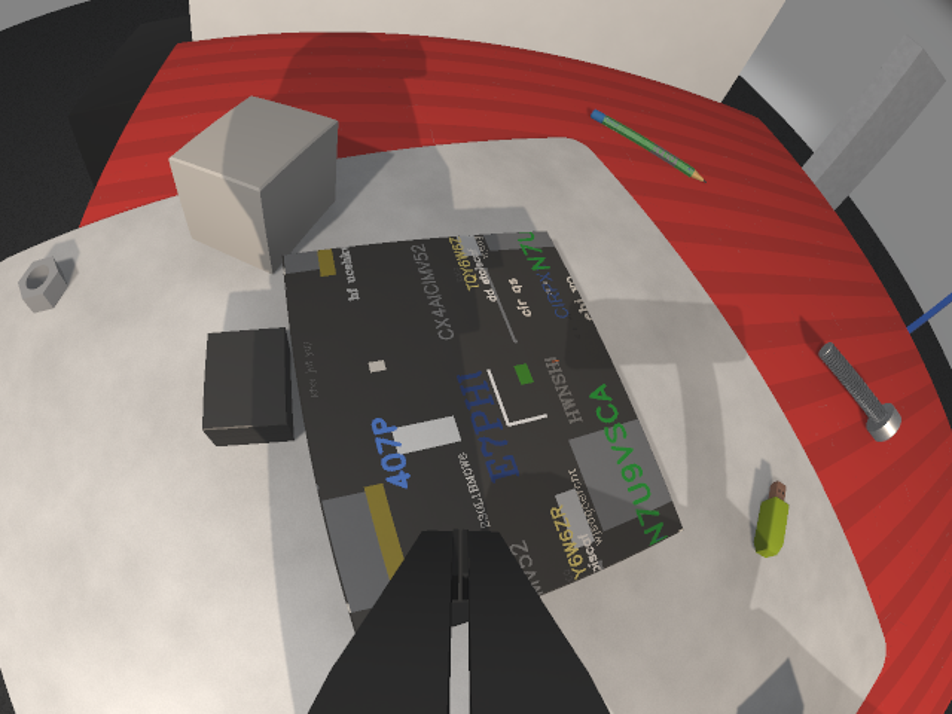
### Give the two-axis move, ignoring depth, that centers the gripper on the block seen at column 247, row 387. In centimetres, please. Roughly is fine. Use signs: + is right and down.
-8, -1

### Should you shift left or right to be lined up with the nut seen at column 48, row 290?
left

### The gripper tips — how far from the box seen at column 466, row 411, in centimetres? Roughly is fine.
7

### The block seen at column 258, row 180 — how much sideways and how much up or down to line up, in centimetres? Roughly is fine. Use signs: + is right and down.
-8, -9

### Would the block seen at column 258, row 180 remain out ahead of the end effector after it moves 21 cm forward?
No.

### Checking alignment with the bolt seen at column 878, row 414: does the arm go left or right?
right

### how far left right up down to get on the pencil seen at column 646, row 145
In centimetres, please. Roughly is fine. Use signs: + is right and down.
+17, -14

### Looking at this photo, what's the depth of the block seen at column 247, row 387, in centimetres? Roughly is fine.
16

